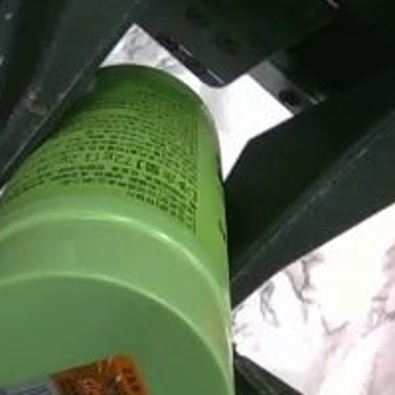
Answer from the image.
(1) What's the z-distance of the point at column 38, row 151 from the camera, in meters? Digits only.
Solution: 0.157
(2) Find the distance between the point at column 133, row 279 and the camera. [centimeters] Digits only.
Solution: 10.8
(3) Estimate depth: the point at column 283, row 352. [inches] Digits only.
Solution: 18.8
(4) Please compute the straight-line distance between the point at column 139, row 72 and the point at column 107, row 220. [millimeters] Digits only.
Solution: 79
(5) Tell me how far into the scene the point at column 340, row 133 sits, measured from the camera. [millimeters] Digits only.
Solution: 175
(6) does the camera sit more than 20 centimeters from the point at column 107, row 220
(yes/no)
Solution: no
